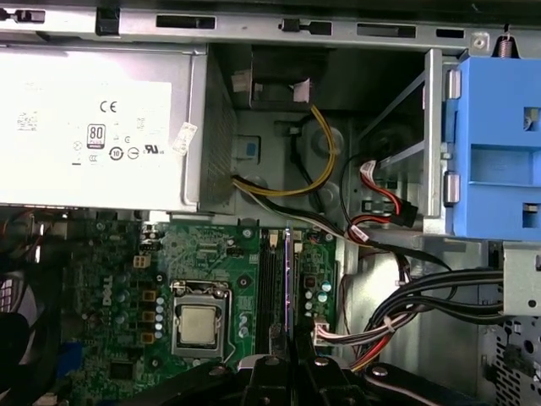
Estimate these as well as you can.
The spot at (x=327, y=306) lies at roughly 29.5 cm from the camera.
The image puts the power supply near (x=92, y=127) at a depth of 16.0 cm.
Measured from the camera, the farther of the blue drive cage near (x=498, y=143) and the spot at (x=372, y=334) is the spot at (x=372, y=334).
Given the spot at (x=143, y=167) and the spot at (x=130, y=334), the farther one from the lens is the spot at (x=130, y=334).
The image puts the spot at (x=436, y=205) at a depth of 14.9 cm.
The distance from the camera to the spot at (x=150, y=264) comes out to 29.9 cm.
